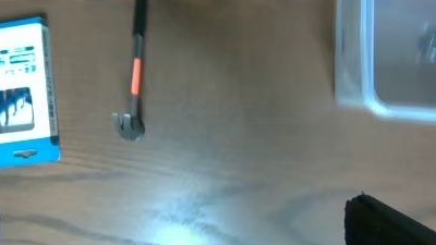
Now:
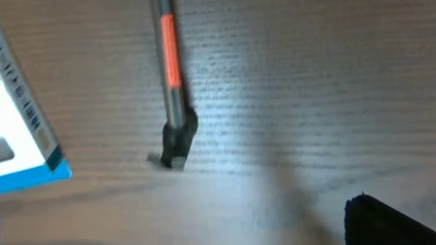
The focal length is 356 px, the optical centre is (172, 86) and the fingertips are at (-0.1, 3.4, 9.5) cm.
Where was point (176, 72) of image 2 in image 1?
[137, 88]
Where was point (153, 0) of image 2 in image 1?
[133, 53]
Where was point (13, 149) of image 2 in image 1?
[35, 124]
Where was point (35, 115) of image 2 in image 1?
[53, 110]
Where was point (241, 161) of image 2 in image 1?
[165, 164]
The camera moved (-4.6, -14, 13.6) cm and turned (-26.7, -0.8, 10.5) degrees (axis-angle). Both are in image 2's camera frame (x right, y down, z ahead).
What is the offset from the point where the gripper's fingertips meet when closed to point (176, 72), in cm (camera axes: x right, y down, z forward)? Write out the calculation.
Same point in image 1: (137, 88)
Lens distortion: small
Corrected for the turn = (137, 88) rotated by (26.7, 0.8, -10.5) degrees = (123, -82)
Shift in y = -82 − 72 = -154 px
Pixels from centre = -82 − 86 = -168 px
Depth = (focal length × move down − pixels from centre × move ahead) ÷ shift = (356 × (-14) − (-168) × 13.6) ÷ (-154) = (-4984 − (-2284.8)) ÷ (-154) = -2699.2 ÷ (-154) = 17.5 cm
Right of the camera = (x − centre x) × depth ÷ focal length = (176 − 172) × 17.5 ÷ 356 = 0.2 cm
Down from the camera = (y − centre y) × depth ÷ focal length = (72 − 86) × 17.5 ÷ 356 = -0.7 cm
From the fingertips = (right, down, depth) − fingertips = (0.2, -0.7, 17.5) − (-0.1, 3.4, 9.5) = (0.3, -4.1, 8.0) cm
Is that point where the fingertips would close? no
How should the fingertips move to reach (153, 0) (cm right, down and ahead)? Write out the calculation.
Same point in image 1: (133, 53)
Lens distortion: small
Corrected for the turn = (133, 53) rotated by (26.7, 0.8, -10.5) degrees = (109, -126)
Shift in y = -126 − 0 = -126 px
Pixels from centre = -126 − 86 = -212 px
Depth = (focal length × move down − pixels from centre × move ahead) ÷ shift = (356 × (-14) − (-212) × 13.6) ÷ (-126) = (-4984 − (-2883.2)) ÷ (-126) = -2100.8 ÷ (-126) = 16.7 cm
Right of the camera = (x − centre x) × depth ÷ focal length = (153 − 172) × 16.7 ÷ 356 = -0.9 cm
Down from the camera = (y − centre y) × depth ÷ focal length = (0 − 86) × 16.7 ÷ 356 = -4.0 cm
From the fingertips = (right, down, depth) − fingertips = (-0.9, -4.0, 16.7) − (-0.1, 3.4, 9.5) = (-0.8, -7.4, 7.2) cm
Is that point where the fingertips would close? no
